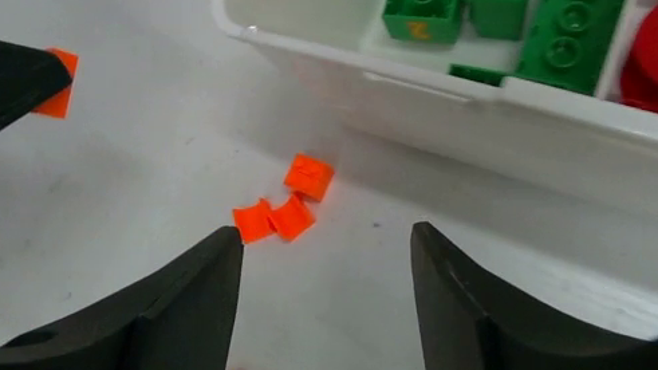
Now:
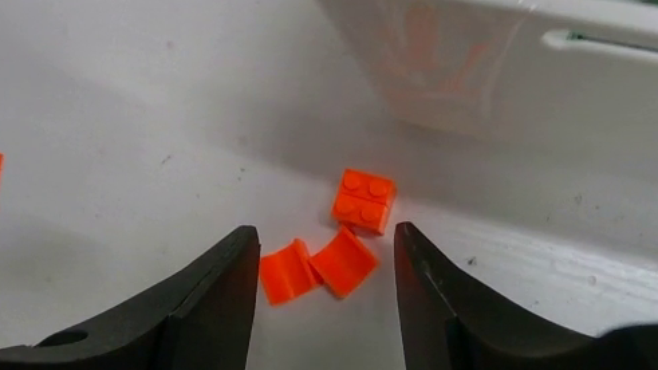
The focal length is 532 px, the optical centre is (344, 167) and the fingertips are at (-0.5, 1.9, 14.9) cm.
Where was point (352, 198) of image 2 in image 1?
[299, 174]
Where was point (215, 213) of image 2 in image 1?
[216, 176]
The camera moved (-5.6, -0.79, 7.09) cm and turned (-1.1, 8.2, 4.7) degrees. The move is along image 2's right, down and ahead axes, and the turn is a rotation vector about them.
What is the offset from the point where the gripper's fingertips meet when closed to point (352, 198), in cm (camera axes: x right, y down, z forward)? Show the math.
Same point in image 1: (299, 174)
Lens distortion: small
Corrected for the turn = (299, 174) rotated by (1.1, -8.2, -4.7) degrees = (221, 171)
Shift in x = 221 - 352 = -131 px
Pixels from centre = 221 - 344 = -123 px
Depth = (focal length * move right - pixels from centre * move ahead) / shift = (532 * (-5.6) - (-123) * 7.09) / (-131) = (-2979.2 - (-872.07)) / (-131) = -2107.13 / (-131) = 16.1 cm
Right of the camera = (x - centre x) * depth / focal length = (352 - 344) * 16.1 / 532 = 0.2 cm
Down from the camera = (y - centre y) * depth / focal length = (198 - 167) * 16.1 / 532 = 0.9 cm
Offset = (right, down, depth) - fingertips = (0.2, 0.9, 16.1) - (-0.5, 1.9, 14.9) = (0.7, -1.0, 1.2) cm
Would the fingertips close on that exact spot? no
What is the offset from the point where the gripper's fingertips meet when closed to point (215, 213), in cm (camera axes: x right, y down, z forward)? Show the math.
Same point in image 1: (216, 176)
Lens distortion: small
Corrected for the turn = (216, 176) rotated by (1.1, -8.2, -4.7) degrees = (133, 180)
Shift in x = 133 - 215 = -82 px
Pixels from centre = 133 - 344 = -211 px
Depth = (focal length * move right - pixels from centre * move ahead) / shift = (532 * (-5.6) - (-211) * 7.09) / (-82) = (-2979.2 - (-1495.99)) / (-82) = -1483.21 / (-82) = 18.1 cm
Right of the camera = (x - centre x) * depth / focal length = (215 - 344) * 18.1 / 532 = -4.4 cm
Down from the camera = (y - centre y) * depth / focal length = (213 - 167) * 18.1 / 532 = 1.6 cm
Offset = (right, down, depth) - fingertips = (-4.4, 1.6, 18.1) - (-0.5, 1.9, 14.9) = (-3.9, -0.3, 3.2) cm
Would the fingertips close on that exact spot? no
